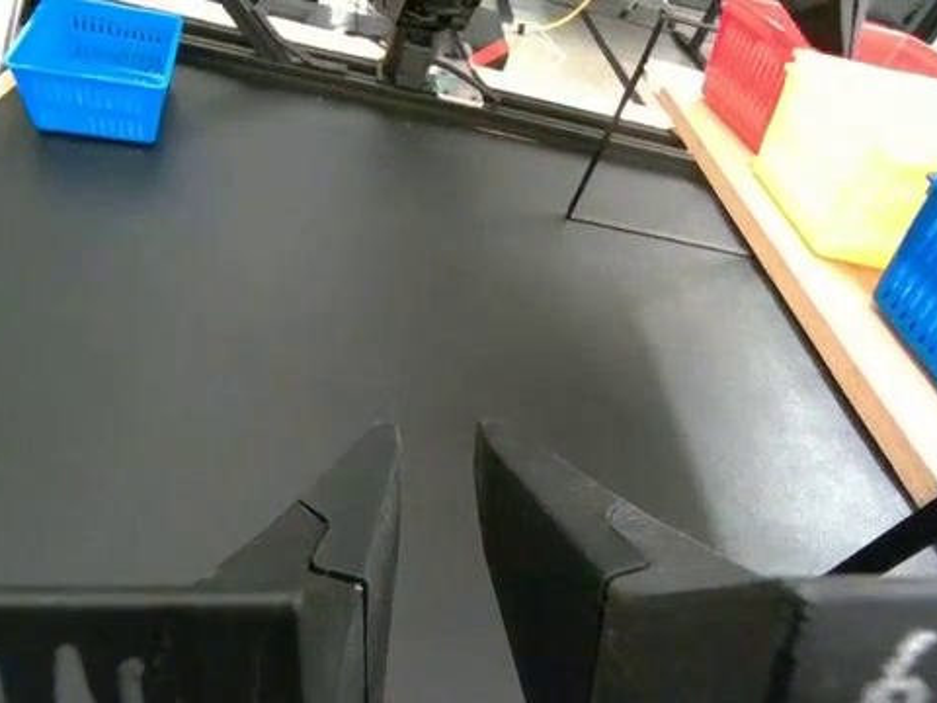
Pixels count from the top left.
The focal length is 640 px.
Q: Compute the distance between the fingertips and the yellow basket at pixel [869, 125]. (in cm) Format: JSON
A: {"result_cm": 28.9}
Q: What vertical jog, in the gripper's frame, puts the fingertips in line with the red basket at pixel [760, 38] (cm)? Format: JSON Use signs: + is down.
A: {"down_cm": -9.8}
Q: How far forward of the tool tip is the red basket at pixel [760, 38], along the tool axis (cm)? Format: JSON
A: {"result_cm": 33.0}
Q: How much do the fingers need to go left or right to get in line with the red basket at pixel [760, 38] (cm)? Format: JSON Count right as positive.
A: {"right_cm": 21.3}
